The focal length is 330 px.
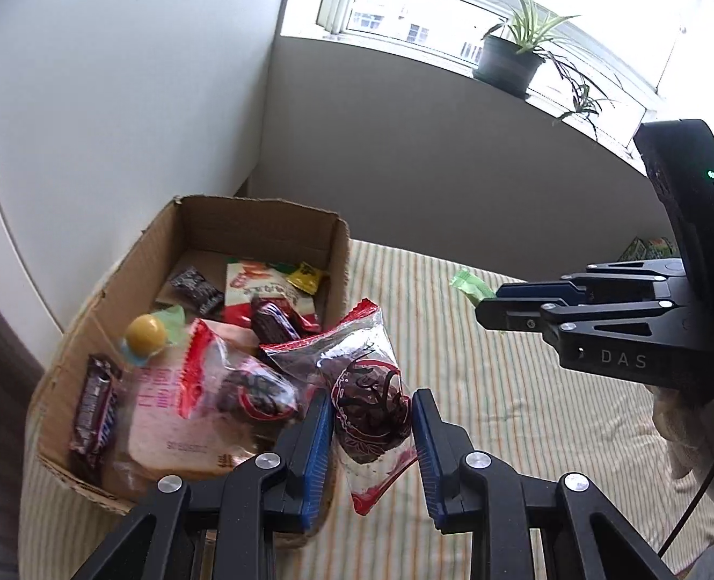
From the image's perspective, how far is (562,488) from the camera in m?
0.057

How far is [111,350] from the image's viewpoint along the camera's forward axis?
188mm

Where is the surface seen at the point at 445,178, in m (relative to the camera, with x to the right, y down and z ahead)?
(0.206, -0.266, 0.727)

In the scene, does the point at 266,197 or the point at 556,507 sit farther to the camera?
the point at 266,197

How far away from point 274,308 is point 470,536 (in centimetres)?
20.7

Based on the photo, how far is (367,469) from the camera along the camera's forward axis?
0.109 meters

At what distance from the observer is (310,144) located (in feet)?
2.273

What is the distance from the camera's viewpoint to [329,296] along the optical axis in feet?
0.908

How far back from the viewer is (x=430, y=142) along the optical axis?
671 millimetres

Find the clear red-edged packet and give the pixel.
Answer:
[366,385]

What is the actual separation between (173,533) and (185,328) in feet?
0.567

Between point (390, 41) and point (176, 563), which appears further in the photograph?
point (390, 41)

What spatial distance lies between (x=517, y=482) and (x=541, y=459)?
22.1 centimetres

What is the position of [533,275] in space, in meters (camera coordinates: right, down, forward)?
(0.538, -0.052, 0.908)

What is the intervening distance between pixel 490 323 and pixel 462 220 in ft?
2.264

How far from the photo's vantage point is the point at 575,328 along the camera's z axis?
0.113 meters

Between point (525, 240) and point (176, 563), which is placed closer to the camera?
point (176, 563)

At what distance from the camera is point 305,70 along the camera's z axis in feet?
1.875
